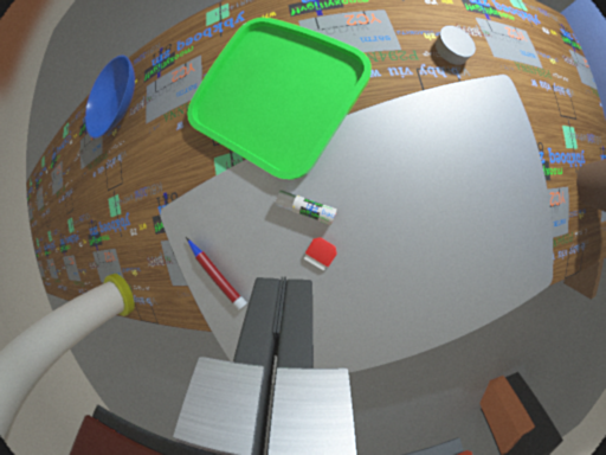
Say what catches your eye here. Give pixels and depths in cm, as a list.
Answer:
- bowl (110, 96): 28.3 cm
- plug (321, 252): 25.3 cm
- cap (455, 45): 16.5 cm
- battery (305, 206): 23.8 cm
- tray (279, 95): 23.6 cm
- marker (217, 276): 27.9 cm

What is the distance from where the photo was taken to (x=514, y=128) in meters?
0.186

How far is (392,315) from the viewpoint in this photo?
0.849 feet

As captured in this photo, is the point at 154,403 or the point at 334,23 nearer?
the point at 334,23

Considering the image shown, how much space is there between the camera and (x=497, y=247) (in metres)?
0.218

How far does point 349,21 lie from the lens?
205 millimetres

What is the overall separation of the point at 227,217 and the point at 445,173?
0.267 m

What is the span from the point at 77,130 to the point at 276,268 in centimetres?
59.5

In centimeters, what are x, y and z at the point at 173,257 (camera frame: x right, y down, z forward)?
(-19.7, 4.6, 30.8)

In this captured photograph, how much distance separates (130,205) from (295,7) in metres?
0.401

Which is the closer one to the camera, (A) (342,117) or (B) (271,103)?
(A) (342,117)

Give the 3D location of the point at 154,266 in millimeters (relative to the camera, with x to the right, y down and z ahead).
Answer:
(-246, 64, 320)

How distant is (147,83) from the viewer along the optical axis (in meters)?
0.269

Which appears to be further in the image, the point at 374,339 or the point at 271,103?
the point at 374,339

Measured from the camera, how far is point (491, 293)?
0.228m

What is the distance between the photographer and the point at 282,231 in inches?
10.48

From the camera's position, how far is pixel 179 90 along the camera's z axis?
0.261m

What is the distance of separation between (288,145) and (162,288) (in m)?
0.304
